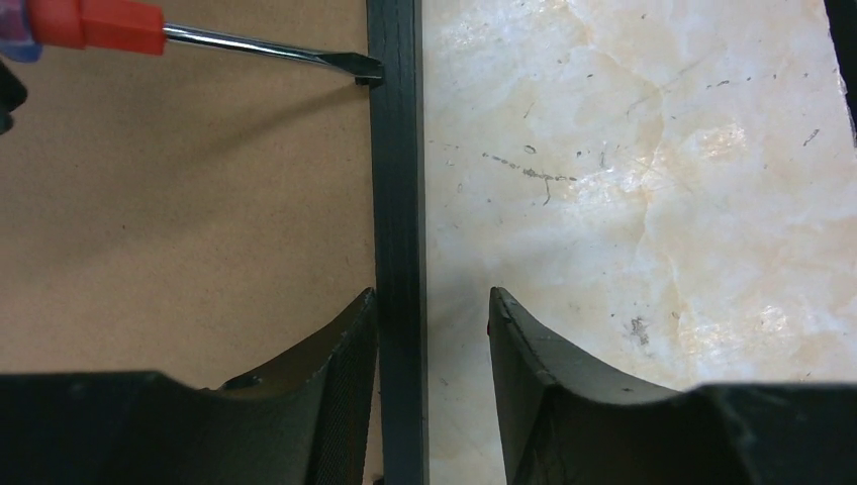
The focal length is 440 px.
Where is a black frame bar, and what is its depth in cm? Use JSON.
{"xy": [405, 418], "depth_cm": 16.3}
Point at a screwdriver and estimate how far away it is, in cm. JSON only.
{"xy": [79, 24], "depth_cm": 8.8}
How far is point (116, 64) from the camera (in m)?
0.155
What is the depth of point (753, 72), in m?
0.134
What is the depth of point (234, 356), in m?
0.170
